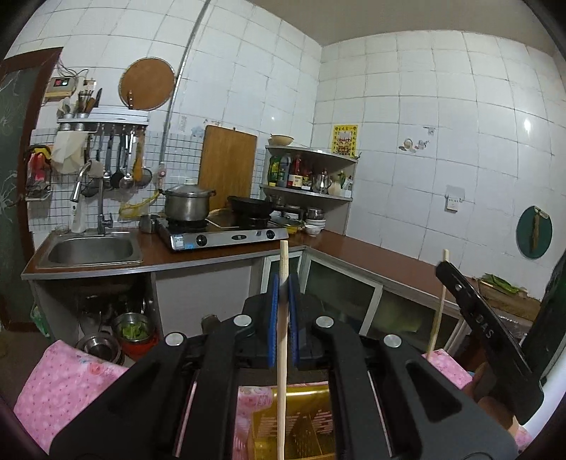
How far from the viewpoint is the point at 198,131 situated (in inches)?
50.60

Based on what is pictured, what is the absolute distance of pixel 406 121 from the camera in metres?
1.339

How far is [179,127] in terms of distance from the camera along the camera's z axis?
1187 millimetres

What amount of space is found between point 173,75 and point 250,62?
656 millimetres

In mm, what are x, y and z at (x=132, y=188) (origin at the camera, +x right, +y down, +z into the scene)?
(-900, -223, 1067)

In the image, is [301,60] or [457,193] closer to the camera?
[457,193]

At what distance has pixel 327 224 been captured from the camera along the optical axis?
6.309 ft

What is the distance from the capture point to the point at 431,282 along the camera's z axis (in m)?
0.952

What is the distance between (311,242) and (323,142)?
103.3 cm

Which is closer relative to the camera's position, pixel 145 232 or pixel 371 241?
pixel 145 232

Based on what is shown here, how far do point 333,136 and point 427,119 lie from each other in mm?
876

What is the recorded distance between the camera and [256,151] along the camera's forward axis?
1.646 m

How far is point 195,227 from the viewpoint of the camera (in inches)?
40.74

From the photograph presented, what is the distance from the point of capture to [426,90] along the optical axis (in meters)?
1.165

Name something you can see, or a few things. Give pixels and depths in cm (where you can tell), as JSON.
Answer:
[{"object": "brown L-shaped counter", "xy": [357, 243]}, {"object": "pot", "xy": [188, 203], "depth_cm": 99.2}, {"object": "yellow slotted tray", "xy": [303, 425]}, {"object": "wall rack", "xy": [108, 120], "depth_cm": 79.2}, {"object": "pink cloth", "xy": [63, 385]}, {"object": "pale wooden chopstick", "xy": [282, 350]}]

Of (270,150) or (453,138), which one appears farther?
(270,150)

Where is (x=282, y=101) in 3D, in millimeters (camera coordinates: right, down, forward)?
(-4, -1075, 1682)

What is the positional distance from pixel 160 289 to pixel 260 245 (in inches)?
23.22
